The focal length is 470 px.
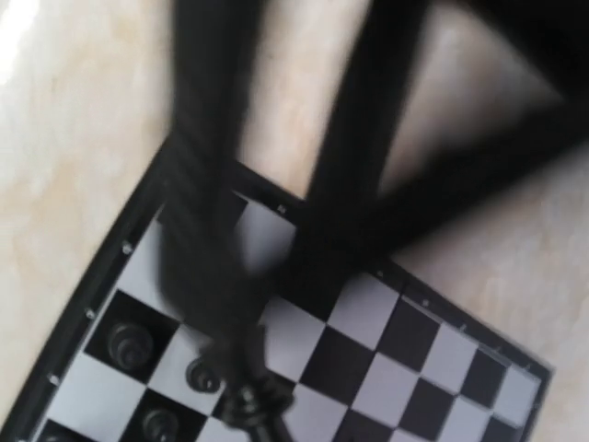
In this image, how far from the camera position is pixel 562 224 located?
1.057 feet

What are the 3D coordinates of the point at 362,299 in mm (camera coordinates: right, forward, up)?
(36, 234, -40)

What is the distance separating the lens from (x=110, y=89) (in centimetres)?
21.0

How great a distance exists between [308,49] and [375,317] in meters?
0.149

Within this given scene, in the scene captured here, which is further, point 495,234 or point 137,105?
point 495,234

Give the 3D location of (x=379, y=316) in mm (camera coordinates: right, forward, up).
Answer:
(46, 237, -49)

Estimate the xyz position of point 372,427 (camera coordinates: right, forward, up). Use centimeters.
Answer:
(4.3, 23.0, -10.7)

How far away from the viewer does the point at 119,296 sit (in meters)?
0.191

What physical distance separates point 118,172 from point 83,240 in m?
0.035

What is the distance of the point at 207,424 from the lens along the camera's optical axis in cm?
20.0

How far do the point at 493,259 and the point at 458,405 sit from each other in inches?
3.84

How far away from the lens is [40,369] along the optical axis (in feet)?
0.582

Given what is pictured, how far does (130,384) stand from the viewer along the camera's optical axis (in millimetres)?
189

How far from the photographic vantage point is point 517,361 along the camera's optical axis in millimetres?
273

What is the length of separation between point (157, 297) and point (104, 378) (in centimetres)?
4.2

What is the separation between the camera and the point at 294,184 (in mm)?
242

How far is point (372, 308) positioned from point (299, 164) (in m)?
0.083

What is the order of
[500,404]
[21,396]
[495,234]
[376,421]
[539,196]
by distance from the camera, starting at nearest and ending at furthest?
1. [21,396]
2. [376,421]
3. [500,404]
4. [495,234]
5. [539,196]

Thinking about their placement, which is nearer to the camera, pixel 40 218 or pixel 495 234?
pixel 40 218

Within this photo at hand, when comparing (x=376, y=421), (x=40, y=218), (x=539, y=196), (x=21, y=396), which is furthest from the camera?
(x=539, y=196)

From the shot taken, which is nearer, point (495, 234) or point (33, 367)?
point (33, 367)

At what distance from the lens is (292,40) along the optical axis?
247 millimetres

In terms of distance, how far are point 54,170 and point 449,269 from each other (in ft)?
0.735
